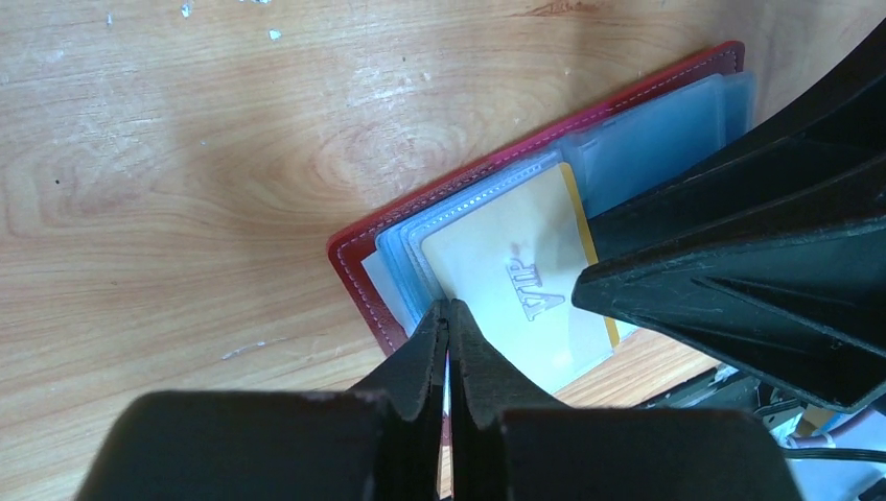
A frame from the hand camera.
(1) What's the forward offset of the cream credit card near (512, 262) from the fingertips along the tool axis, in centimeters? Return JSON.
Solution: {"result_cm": 1.1}
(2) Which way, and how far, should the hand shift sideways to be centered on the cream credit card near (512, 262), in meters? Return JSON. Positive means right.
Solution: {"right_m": 0.022}
